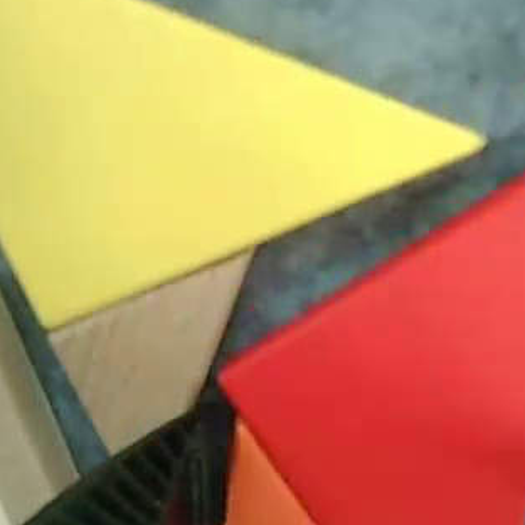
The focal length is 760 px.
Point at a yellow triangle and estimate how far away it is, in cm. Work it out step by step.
Location: (137, 133)
Endpoints: (32, 301), (153, 3)
Size in pixels = √((153 - 32)² + (301 - 3)²) = 322 px
Real size ≈ 4.6 cm
Distance = focal length · real size / size in pixels = 760 · 4.6 / 322 = 10.9 cm
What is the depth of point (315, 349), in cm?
10.8
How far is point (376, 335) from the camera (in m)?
0.106
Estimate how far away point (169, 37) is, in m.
0.102
